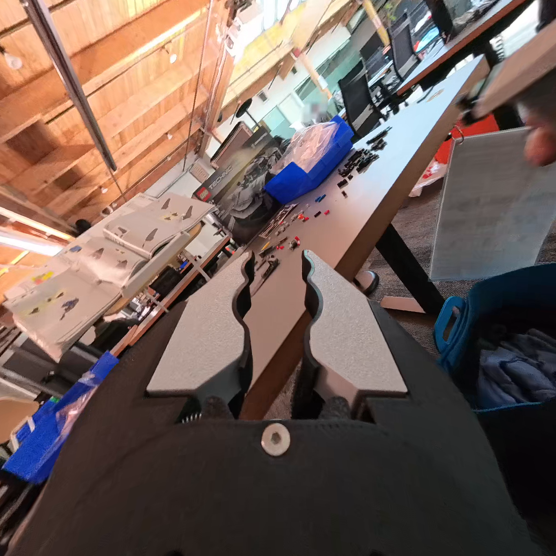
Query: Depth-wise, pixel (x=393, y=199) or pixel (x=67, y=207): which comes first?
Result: Pixel (x=393, y=199).
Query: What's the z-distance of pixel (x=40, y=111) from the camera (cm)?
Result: Approximately 275 centimetres.
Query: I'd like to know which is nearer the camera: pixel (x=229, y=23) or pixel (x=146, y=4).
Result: Pixel (x=146, y=4).
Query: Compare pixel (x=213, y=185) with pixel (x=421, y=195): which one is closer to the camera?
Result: Pixel (x=213, y=185).
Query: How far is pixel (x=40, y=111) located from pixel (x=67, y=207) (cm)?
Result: Approximately 261 centimetres.
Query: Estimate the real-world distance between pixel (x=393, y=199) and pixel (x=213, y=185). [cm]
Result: Approximately 69 centimetres.
